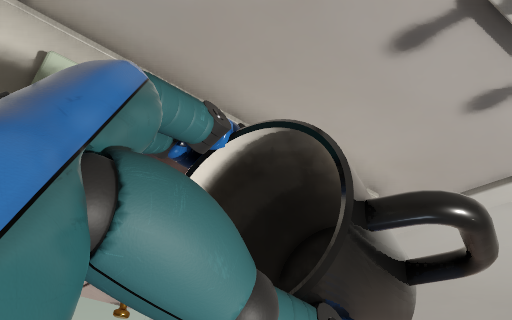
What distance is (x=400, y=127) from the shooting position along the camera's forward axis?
44.9 cm

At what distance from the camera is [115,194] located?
0.083 m

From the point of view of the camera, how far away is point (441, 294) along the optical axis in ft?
3.077

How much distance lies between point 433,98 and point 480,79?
43 mm

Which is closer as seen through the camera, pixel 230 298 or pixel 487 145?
pixel 230 298

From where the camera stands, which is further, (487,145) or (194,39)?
(487,145)

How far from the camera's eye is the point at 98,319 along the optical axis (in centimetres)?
79.1

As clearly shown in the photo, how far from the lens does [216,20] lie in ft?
1.165

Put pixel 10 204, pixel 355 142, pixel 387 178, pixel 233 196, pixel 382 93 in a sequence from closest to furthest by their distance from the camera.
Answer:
pixel 10 204, pixel 233 196, pixel 382 93, pixel 355 142, pixel 387 178

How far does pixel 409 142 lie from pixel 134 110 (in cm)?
41.1

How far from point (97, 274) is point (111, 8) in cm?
32.3

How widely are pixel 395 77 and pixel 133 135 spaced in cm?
32.8

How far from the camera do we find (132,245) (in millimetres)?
82

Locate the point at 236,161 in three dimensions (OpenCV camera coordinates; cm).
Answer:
(-0.8, 0.1, 18.6)

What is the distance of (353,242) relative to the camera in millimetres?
133

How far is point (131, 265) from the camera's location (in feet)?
0.271

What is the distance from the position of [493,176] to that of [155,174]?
1.698 feet

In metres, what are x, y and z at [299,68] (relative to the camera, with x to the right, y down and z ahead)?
(0.040, -0.084, 0.392)

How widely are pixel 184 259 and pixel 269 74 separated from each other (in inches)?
13.11

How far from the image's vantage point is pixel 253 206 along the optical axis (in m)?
0.207

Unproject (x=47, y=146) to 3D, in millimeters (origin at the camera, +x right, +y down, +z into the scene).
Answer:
(-36, -2, 75)

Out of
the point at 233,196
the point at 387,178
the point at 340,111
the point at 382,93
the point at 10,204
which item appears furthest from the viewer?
the point at 387,178

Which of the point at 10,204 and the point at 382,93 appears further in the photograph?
the point at 382,93
